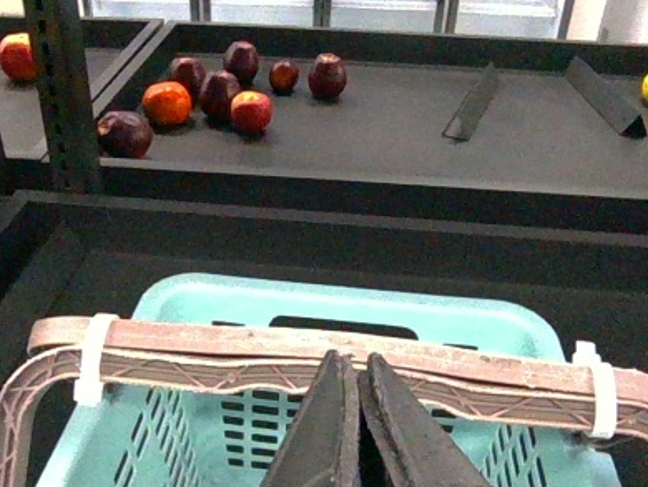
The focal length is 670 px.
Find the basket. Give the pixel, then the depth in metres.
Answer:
[260, 308], 0.466 metres

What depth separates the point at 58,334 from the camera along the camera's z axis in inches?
10.16

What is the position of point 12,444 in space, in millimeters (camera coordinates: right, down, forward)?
(-120, 78, 250)

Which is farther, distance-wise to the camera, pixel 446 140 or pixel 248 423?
pixel 446 140

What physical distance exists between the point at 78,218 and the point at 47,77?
16.3 cm

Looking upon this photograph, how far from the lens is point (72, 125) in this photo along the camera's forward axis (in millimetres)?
743

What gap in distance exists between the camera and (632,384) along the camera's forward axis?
25.3 cm

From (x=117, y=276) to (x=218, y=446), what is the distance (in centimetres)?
31.7

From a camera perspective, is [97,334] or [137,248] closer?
[97,334]

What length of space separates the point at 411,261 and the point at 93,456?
496 millimetres

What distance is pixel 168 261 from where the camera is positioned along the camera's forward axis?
2.542ft

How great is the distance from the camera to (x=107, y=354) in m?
0.256

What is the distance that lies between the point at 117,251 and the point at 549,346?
530 millimetres

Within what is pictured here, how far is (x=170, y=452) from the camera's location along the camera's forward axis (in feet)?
1.469

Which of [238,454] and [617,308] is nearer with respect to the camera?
[238,454]

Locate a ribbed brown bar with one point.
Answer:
[351, 346]

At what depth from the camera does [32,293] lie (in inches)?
27.28

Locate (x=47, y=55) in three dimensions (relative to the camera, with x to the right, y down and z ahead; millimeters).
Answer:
(-298, -202, 694)

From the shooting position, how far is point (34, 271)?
0.706m
